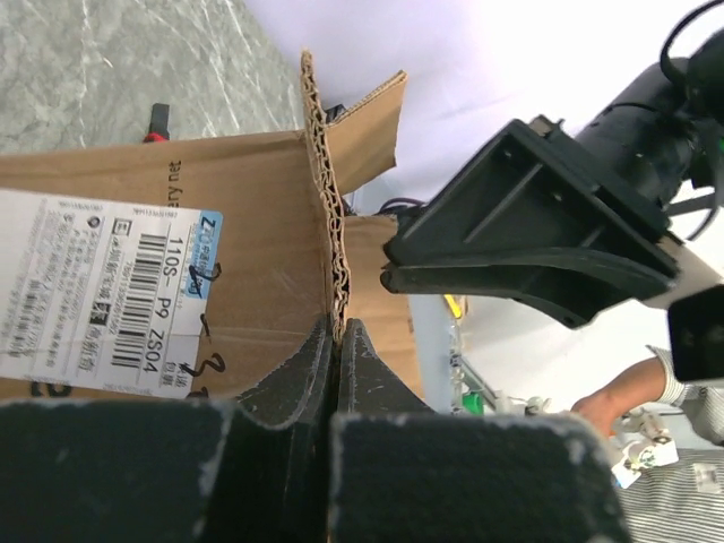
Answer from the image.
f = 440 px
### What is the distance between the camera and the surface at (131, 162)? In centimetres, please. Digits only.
19.0

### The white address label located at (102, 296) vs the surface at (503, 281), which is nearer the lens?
white address label located at (102, 296)

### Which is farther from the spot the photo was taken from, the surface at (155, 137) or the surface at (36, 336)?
surface at (155, 137)

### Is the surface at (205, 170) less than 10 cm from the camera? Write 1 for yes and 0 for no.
0

